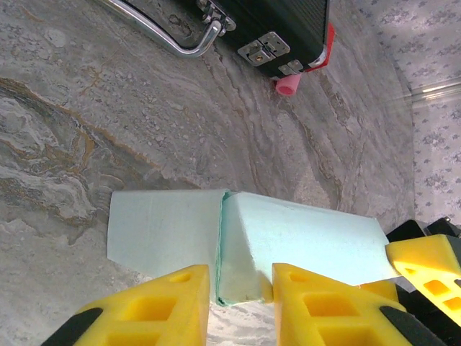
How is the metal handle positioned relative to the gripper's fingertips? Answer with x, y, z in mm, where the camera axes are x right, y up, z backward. (-51, 132, -105)
